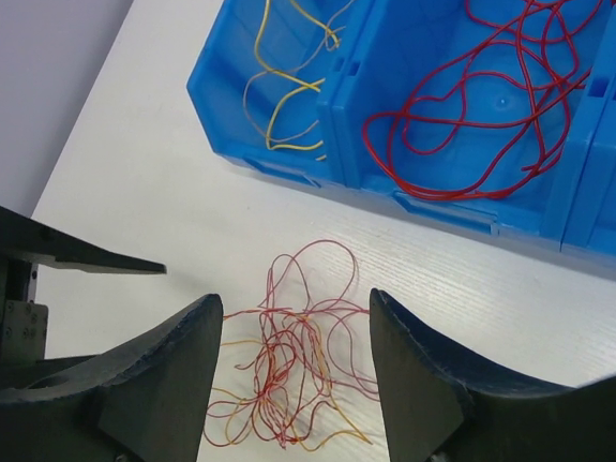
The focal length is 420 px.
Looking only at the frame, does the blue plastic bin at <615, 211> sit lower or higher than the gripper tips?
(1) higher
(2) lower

(1)

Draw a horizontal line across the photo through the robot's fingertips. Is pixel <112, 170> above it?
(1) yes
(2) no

(1)

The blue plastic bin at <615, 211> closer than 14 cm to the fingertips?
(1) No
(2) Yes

(1)

